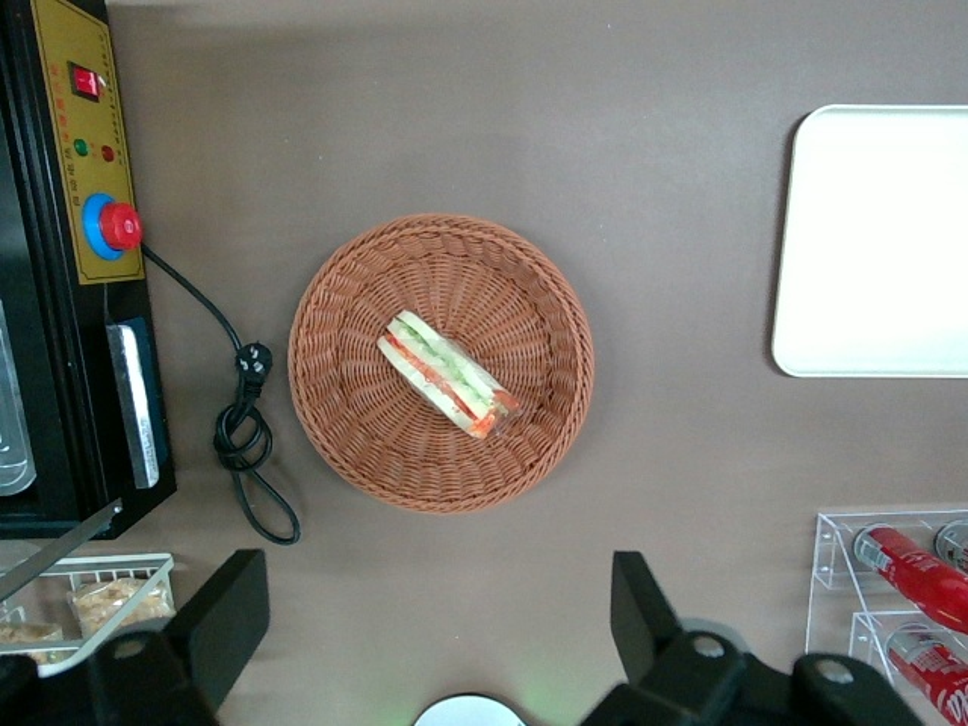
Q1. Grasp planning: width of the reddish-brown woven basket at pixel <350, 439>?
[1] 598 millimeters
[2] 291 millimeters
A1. 2

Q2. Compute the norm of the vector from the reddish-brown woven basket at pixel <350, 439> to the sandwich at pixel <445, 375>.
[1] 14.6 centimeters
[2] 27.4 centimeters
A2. 1

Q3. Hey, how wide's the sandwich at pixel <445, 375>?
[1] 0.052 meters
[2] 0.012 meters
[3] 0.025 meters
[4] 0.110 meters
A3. 1

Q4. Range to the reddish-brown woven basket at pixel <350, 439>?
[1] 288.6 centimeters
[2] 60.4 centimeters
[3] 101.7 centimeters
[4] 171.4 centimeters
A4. 2

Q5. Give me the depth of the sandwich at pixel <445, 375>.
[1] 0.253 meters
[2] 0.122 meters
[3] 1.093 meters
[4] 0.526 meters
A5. 4

